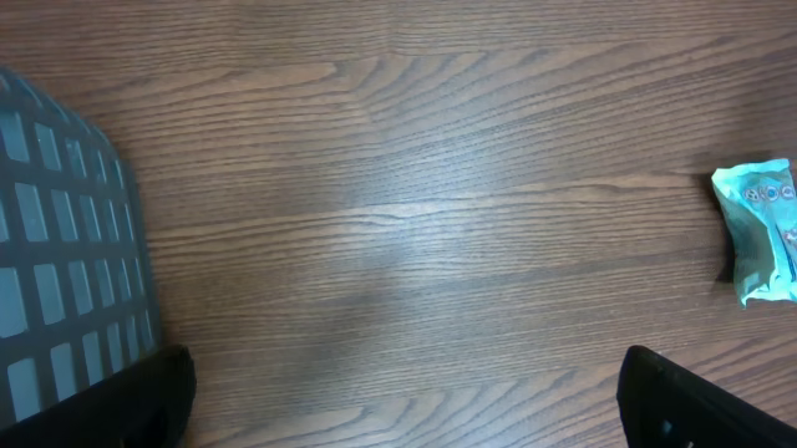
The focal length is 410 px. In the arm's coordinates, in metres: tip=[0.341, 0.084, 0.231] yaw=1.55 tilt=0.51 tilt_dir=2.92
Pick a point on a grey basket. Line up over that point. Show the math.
Grey basket: at (79, 304)
Spot straight below the gripper: (367, 279)
Error right in the picture ≈ -0.149 m
Error up in the picture ≈ -0.002 m
Picture right, in the arm's axes = (cos(yaw), sin(yaw)) = (cos(1.55), sin(1.55)) = (0.021, 1.000)
Picture up, in the arm's axes = (-sin(yaw), cos(yaw)) = (-1.000, 0.021)
Move = error right * picture right + error up * picture up = -0.149 * (0.021, 1.000) + (-0.002) * (-1.000, 0.021) = (-0.001, -0.149) m
New position = tip + move = (0.341, 0.084) + (-0.001, -0.149) = (0.340, -0.065) m
Length of the move = sqrt((-0.001)^2 + (-0.149)^2) = 0.149 m
Lined up already (within 0.02 m)? 0.149 >= 0.02, so no
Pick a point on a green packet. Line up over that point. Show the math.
Green packet: at (754, 186)
Spot straight below the gripper: (367, 279)
Error right in the picture ≈ 0.337 m
Error up in the picture ≈ 0.083 m
Picture right, in the arm's axes = (cos(yaw), sin(yaw)) = (cos(1.55), sin(1.55)) = (0.021, 1.000)
Picture up, in the arm's axes = (-sin(yaw), cos(yaw)) = (-1.000, 0.021)
Move = error right * picture right + error up * picture up = 0.337 * (0.021, 1.000) + 0.083 * (-1.000, 0.021) = (-0.076, 0.339) m
New position = tip + move = (0.341, 0.084) + (-0.076, 0.339) = (0.265, 0.423) m
Length of the move = sqrt((-0.076)^2 + 0.339^2) = 0.347 m
Lined up already (within 0.02 m)? 0.347 >= 0.02, so no
